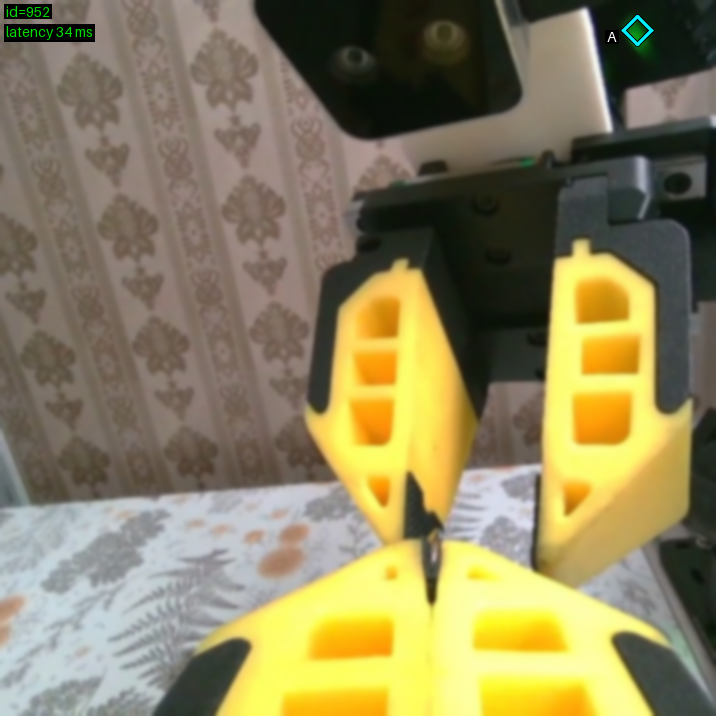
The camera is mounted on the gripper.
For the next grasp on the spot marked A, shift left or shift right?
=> Right.
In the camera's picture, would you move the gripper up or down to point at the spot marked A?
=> Up.
